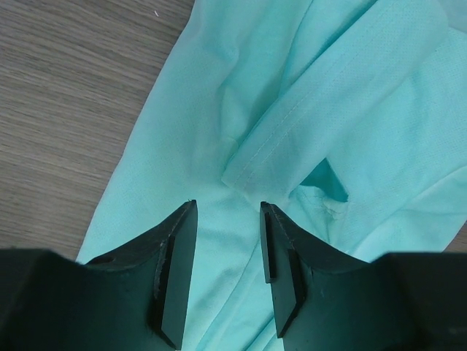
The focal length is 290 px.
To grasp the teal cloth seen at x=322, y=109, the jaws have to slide right.
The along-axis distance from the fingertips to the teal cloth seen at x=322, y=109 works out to 5.5 cm.
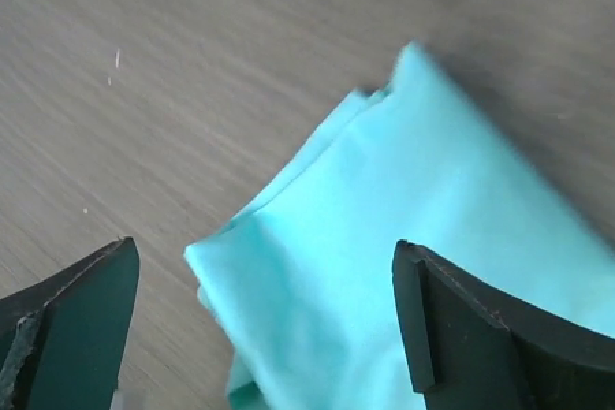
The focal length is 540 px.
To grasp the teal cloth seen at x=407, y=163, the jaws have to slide right.
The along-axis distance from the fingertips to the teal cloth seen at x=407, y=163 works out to 9.9 cm.
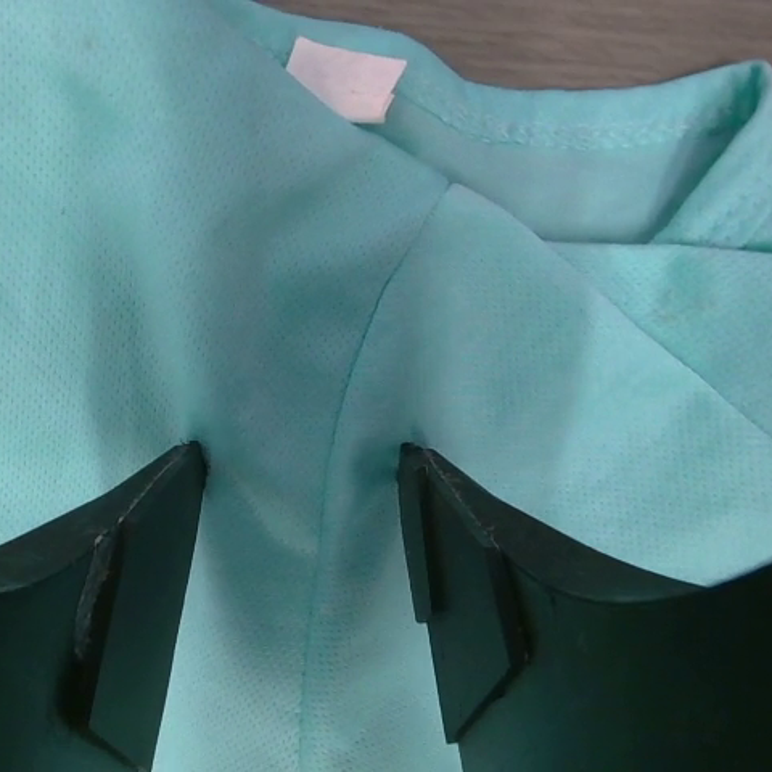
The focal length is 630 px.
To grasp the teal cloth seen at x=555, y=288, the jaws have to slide right.
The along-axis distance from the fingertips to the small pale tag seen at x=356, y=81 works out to 5.7 cm.
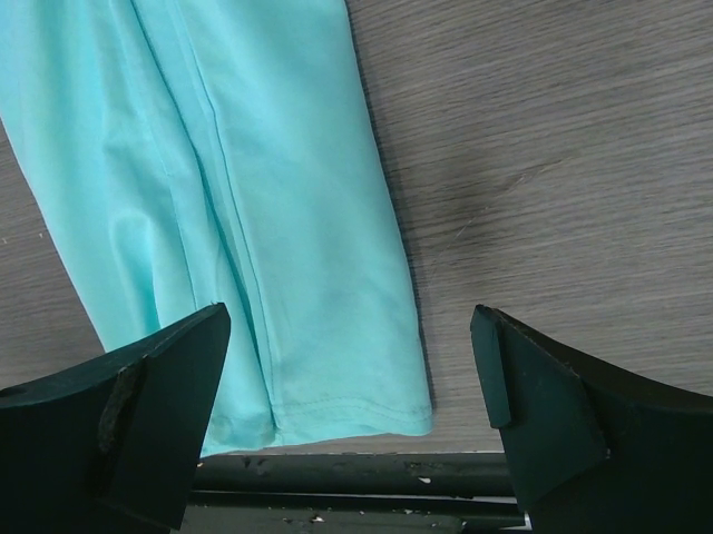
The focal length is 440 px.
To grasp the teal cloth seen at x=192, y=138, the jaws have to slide left.
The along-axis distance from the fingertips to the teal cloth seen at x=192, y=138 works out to 12.2 cm.
